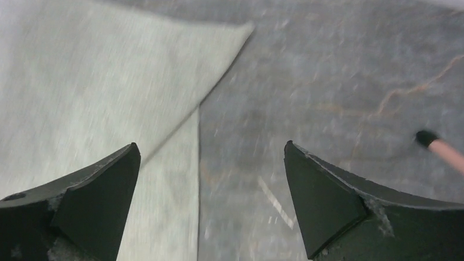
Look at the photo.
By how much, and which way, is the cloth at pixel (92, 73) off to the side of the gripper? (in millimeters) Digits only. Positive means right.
-159
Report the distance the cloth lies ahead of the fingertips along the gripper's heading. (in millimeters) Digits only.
180
